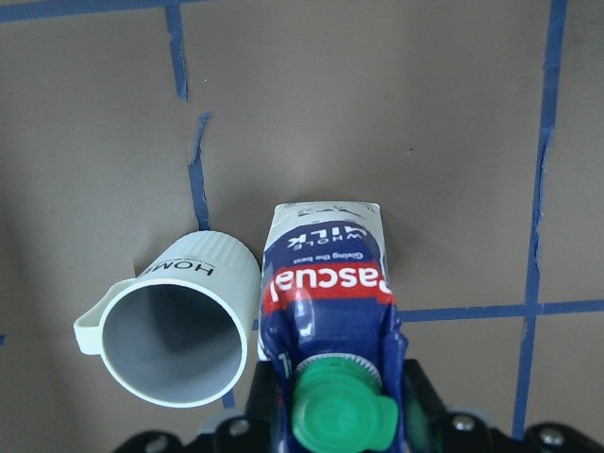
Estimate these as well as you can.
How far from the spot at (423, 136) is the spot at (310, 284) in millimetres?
193

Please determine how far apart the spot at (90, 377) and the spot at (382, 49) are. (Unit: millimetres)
343

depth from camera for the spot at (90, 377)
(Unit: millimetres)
367

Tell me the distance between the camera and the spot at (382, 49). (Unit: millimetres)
285

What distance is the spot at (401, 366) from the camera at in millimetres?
135

